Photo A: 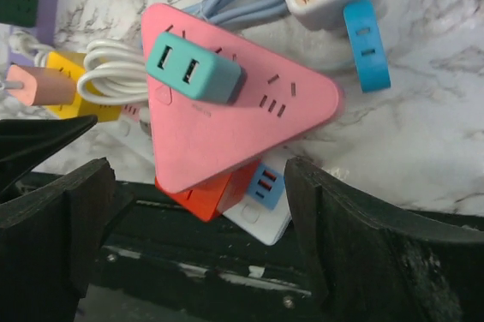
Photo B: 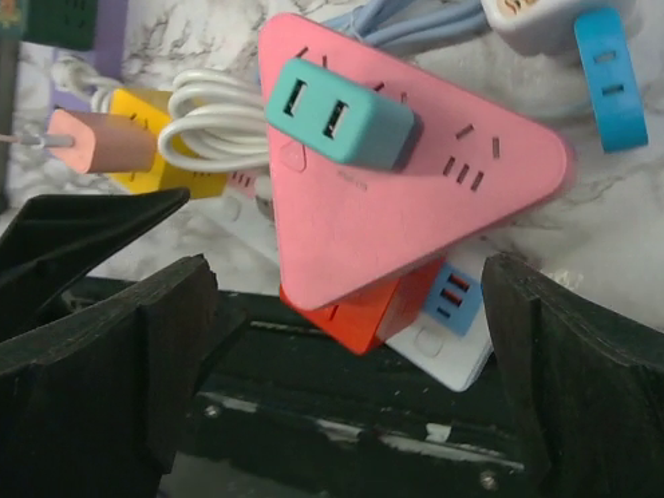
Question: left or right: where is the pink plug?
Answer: Left.

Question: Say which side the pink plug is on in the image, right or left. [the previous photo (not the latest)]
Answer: Left.

